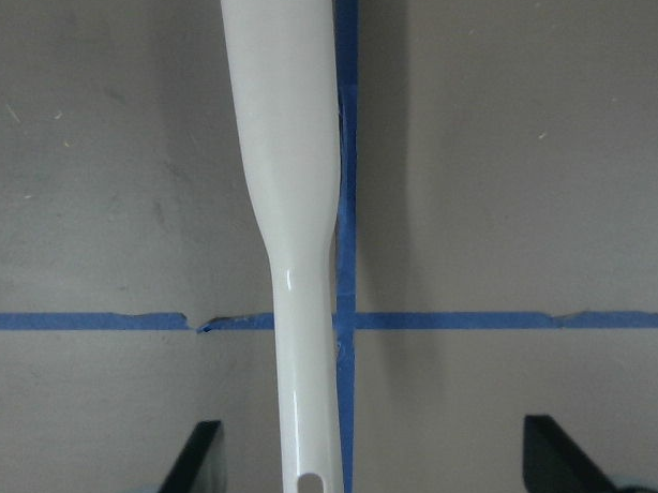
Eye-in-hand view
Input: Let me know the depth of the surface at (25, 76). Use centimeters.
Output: I'd estimate 23.0 cm.
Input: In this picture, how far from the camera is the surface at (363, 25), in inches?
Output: Around 8.7 in.
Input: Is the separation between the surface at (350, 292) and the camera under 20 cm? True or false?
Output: False
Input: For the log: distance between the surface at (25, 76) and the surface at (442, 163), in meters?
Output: It comes to 0.198 m.
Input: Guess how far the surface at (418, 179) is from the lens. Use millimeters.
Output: That's 241 mm.
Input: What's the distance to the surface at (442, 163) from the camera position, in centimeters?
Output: Roughly 23.9 cm from the viewpoint.
